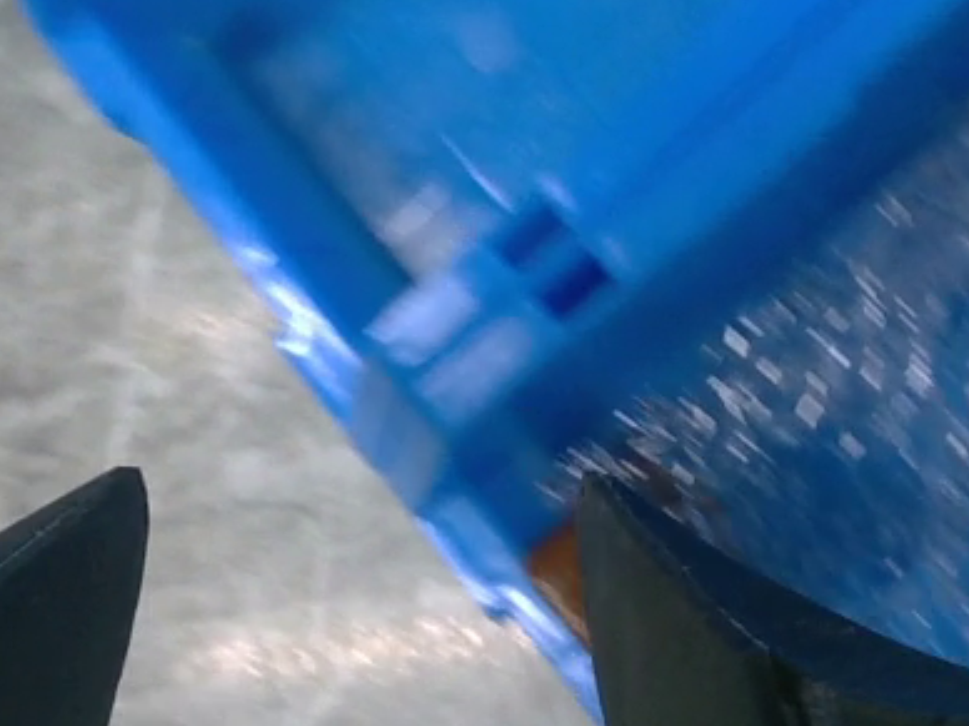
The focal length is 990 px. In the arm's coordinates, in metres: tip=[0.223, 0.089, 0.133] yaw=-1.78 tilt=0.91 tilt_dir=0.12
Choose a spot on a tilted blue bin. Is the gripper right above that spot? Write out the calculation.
Tilted blue bin: at (620, 51)
Going straight down, the gripper lands at: (427, 468)
Offset right in the picture ≈ 0.018 m
Offset up in the picture ≈ 0.097 m
Picture right, in the arm's axes = (cos(yaw), sin(yaw)) = (cos(-1.78), sin(-1.78)) = (-0.208, -0.978)
Picture up, in the arm's axes = (-sin(yaw), cos(yaw)) = (0.978, -0.208)
Move = offset right * picture right + offset up * picture up = 0.018 * (-0.208, -0.978) + 0.097 * (0.978, -0.208) = (0.091, -0.038) m
Goal = tip + move = (0.223, 0.089) + (0.091, -0.038) = (0.314, 0.051) m
Length of the move = sqrt(0.091^2 + (-0.038)^2) = 0.099 m
Lined up (within 0.02 m)? 0.099 >= 0.02, so no
